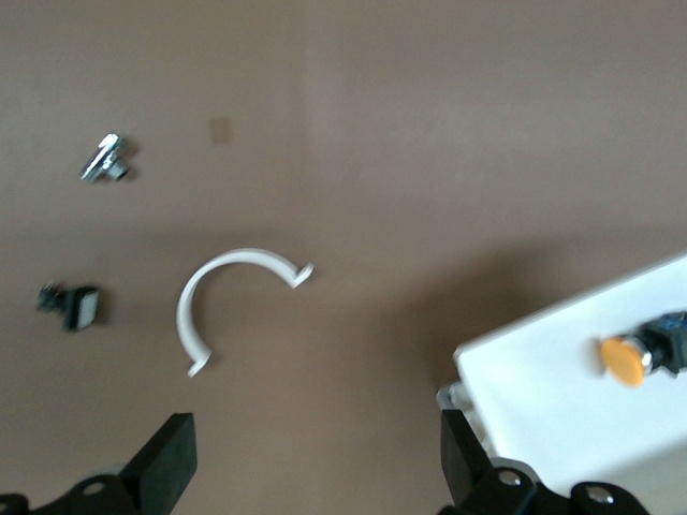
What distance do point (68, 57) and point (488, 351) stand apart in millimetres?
528

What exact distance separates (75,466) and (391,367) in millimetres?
438

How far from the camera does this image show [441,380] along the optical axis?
1.846 ft

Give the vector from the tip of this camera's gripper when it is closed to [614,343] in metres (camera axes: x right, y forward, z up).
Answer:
(0.228, 0.172, -0.004)

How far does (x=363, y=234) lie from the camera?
1.696 ft

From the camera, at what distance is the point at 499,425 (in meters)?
0.333

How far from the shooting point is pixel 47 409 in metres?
0.530

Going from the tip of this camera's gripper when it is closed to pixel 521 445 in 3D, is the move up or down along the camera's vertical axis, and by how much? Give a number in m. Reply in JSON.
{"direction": "down", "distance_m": 0.090}

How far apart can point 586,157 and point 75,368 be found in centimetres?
69.8

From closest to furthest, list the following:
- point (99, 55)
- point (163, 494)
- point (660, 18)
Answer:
point (163, 494)
point (99, 55)
point (660, 18)

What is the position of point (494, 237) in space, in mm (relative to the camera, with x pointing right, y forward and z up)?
(188, 530, 31)

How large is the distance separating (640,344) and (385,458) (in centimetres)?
37.1

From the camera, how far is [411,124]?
1.627 ft

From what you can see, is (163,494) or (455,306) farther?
(455,306)

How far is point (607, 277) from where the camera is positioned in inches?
21.74

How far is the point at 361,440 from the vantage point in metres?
0.571

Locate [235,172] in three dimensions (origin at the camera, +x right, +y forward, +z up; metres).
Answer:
(-0.131, 0.491, 0.106)

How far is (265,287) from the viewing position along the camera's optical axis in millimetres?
521

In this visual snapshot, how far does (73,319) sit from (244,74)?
1.135ft

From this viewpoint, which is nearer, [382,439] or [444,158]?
[444,158]

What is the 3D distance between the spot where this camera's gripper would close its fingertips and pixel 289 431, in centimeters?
43.6

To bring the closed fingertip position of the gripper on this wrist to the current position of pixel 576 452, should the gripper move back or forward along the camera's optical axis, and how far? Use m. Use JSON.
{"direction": "forward", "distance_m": 0.190}

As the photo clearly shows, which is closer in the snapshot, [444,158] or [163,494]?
[163,494]

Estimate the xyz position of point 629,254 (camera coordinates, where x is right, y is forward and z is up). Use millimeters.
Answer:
(376, 548, 10)

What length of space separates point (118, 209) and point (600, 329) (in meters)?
0.515

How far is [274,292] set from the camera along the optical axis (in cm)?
52.3

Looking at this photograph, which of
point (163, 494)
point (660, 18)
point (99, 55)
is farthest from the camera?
point (660, 18)
